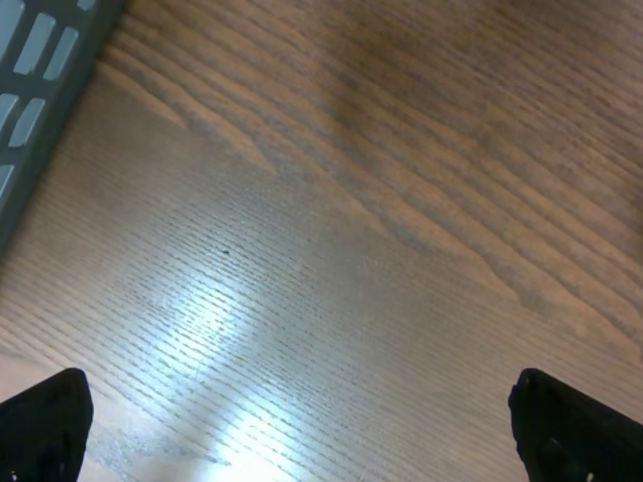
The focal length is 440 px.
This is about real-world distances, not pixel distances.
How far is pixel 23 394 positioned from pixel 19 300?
0.776ft

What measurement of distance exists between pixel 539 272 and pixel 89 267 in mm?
271

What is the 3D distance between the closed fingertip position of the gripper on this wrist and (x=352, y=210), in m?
0.17

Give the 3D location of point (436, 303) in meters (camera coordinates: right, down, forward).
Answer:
(0.068, 0.037, 0.264)

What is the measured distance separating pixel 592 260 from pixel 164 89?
26.7 cm

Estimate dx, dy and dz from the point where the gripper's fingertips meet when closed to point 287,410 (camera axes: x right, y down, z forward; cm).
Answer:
(-1.6, 7.4, 18.0)

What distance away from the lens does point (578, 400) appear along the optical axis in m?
0.08

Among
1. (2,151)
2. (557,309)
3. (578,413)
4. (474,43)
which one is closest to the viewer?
(578,413)

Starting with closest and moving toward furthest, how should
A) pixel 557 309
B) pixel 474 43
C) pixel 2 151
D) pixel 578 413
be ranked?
1. pixel 578 413
2. pixel 2 151
3. pixel 474 43
4. pixel 557 309

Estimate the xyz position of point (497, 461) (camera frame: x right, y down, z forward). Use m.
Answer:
(0.111, 0.140, 0.279)

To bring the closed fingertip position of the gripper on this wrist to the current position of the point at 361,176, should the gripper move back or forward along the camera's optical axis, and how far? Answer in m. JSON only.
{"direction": "forward", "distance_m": 0.157}

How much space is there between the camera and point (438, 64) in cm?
24.3

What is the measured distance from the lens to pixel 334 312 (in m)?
0.27

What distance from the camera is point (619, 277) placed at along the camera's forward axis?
26.1cm

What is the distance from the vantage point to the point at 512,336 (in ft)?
0.88

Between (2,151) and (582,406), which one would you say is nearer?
(582,406)

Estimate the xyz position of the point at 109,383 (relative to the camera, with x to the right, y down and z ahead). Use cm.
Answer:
(-13.8, 9.3, 27.4)

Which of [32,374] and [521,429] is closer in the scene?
[521,429]

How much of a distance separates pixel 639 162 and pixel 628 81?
1.77 inches

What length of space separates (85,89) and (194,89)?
0.214 feet

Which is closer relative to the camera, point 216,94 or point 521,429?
point 521,429

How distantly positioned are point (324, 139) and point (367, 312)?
0.10 metres

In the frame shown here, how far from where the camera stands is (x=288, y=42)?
0.790 ft

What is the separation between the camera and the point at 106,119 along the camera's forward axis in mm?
248

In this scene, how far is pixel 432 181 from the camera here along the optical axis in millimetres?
252

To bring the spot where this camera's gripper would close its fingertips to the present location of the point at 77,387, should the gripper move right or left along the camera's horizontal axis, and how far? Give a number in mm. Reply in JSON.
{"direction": "left", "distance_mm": 45}

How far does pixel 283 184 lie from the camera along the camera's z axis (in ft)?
0.83
